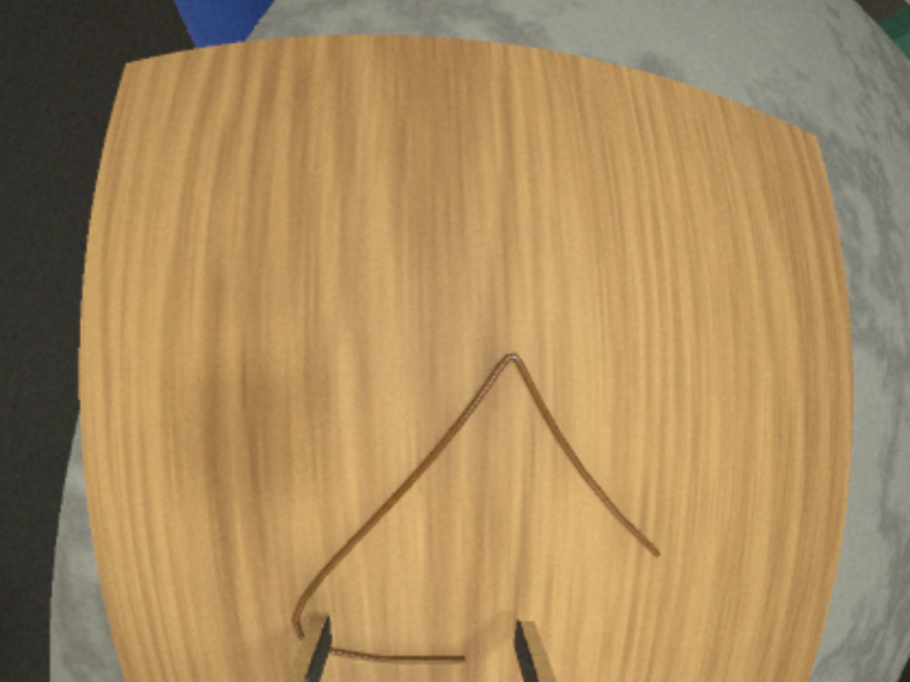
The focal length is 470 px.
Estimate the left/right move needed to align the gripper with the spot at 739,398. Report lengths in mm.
Right 147 millimetres.
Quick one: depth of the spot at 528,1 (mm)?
Approximately 175 millimetres.
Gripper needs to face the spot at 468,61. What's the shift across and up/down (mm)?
Right 19 millimetres, up 234 millimetres.
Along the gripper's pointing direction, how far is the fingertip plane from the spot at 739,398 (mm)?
Approximately 34 millimetres.
